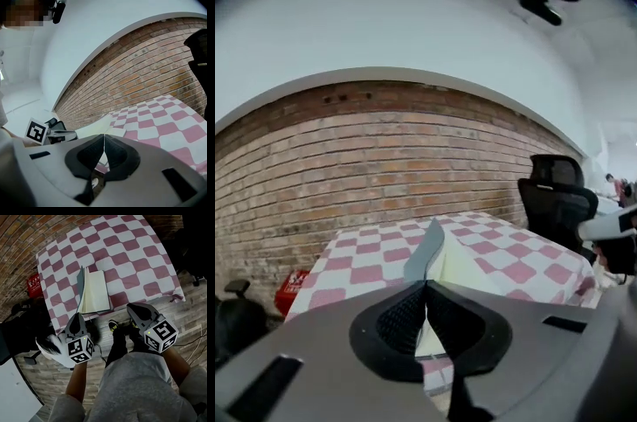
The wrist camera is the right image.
How distant is pixel (515, 227) from pixel (400, 261) in centimeters? Leave out the unit.
Answer:
50.8
What distance is pixel (479, 256) from the camera at in centimeters? Leave out the unit.
Answer:
35.0
How much farther from the camera is pixel (431, 199) than pixel (400, 261) in centimeters? Leave out the unit.
Answer:
33.6
How far is pixel (485, 163) from me, looking through this camera in centimeters? Leave out the unit.
Answer:
73.6
How much distance separates the camera from pixel (362, 280) in centimeters? Leave out the unit.
Answer:
27.1
How far does pixel (515, 227) lie from the point of view of this shot in centimeters? Leave out the unit.
Answer:
51.9
distance pixel (431, 199) and pixel (468, 134)
(in centimeters) Leave out the unit.
Answer:
42.1
